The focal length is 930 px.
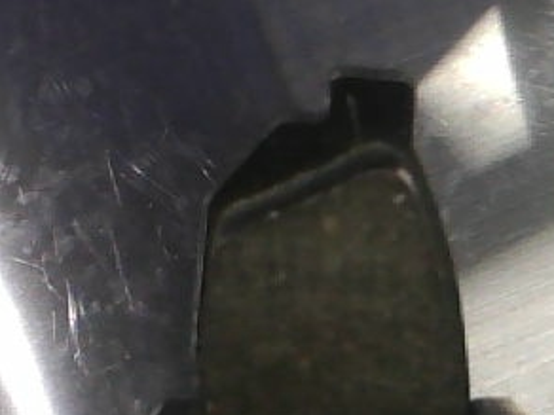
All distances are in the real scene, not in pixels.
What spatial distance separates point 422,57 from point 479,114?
0.101 ft

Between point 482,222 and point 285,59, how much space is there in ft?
0.312

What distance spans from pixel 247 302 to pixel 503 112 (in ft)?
0.822

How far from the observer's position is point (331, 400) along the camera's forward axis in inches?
4.45

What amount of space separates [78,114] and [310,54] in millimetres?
87

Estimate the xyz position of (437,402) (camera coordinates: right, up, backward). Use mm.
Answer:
(19, -24, -112)

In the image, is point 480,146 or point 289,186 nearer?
point 289,186

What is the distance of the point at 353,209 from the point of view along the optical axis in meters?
0.111

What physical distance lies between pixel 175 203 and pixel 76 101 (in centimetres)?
5.3

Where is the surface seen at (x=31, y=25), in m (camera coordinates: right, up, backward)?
(-0.090, 0.067, -0.356)

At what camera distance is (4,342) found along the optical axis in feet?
1.046

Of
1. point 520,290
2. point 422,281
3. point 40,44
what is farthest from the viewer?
point 40,44

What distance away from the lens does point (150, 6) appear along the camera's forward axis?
0.358 m

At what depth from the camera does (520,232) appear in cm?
32.9

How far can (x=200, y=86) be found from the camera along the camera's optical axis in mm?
348

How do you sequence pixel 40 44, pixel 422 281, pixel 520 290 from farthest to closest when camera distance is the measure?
pixel 40 44 > pixel 520 290 > pixel 422 281

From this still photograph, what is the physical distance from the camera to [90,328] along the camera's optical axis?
32.0 centimetres

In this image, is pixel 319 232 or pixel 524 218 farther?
pixel 524 218

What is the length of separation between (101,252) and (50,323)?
0.095ft

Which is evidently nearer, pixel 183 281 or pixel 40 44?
pixel 183 281

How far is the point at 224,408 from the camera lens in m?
0.114

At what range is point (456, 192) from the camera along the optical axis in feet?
1.095

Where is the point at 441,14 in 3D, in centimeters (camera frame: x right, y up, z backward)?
(6.3, 7.4, -35.6)
